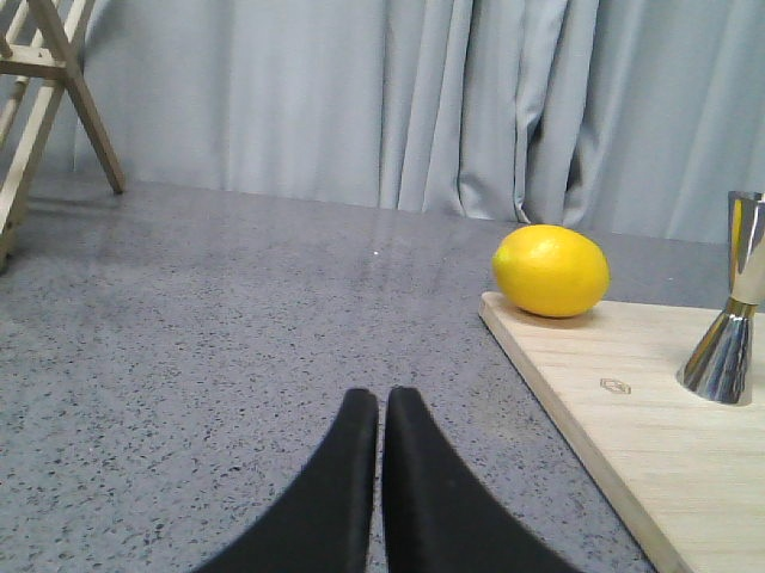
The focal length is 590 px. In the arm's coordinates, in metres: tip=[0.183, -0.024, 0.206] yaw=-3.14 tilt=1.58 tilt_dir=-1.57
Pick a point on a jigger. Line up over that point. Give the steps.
Jigger: pixel (729, 336)
Where the gripper would land: below the picture
Gap right in the picture ≈ 0.208 m
Gap up in the picture ≈ 0.202 m
Picture right, in the arm's axes = (cos(yaw), sin(yaw)) = (cos(-3.14), sin(-3.14)) = (-1.000, -0.002)
Picture up, in the arm's axes = (-sin(yaw), cos(yaw)) = (0.002, -1.000)
Move = gap right × picture right + gap up × picture up = 0.208 × (-1.000, -0.002) + 0.202 × (0.002, -1.000) = (-0.208, -0.202) m
Goal = tip + move = (0.183, -0.024) + (-0.208, -0.202) = (-0.025, -0.226) m
Length of the move = √((-0.208)² + (-0.202)²) = 0.290 m
Lined up before moving (within 0.02 m)? 0.290 ≥ 0.02, so no
